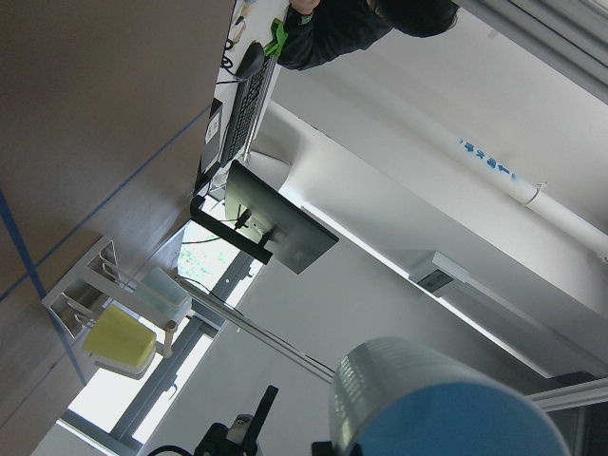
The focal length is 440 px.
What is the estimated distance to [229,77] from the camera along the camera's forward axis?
111.1 cm

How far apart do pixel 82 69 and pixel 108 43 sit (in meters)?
0.037

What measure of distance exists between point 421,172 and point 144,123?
2.097m

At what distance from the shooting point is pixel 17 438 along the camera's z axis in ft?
2.986

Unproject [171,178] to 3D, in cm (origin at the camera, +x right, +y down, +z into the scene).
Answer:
(-24.6, -9.7, 81.9)

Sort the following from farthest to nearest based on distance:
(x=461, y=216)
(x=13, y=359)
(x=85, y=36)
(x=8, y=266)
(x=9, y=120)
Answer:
1. (x=461, y=216)
2. (x=13, y=359)
3. (x=8, y=266)
4. (x=85, y=36)
5. (x=9, y=120)

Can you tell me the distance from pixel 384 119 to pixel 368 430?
8.183 feet

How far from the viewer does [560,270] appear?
248.6 cm

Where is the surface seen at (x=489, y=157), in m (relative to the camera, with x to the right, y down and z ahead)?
(1.038, -0.412, 2.476)

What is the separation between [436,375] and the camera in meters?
0.192

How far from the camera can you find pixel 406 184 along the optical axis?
2424 mm

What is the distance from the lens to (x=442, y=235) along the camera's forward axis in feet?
8.387

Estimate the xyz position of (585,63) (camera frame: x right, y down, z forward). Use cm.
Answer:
(29.0, -17.3, 45.2)

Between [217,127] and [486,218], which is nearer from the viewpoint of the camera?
[217,127]

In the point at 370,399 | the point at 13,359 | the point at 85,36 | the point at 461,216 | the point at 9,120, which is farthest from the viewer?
the point at 461,216

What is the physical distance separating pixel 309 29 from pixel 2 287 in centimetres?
105.8

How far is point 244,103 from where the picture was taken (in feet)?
4.257

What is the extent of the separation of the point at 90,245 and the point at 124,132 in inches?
8.15

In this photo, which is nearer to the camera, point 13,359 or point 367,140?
point 13,359

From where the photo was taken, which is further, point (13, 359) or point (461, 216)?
point (461, 216)

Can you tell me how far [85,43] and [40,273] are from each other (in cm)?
32.4

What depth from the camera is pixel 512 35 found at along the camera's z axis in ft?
1.523

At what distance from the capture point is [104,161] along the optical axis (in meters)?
0.551
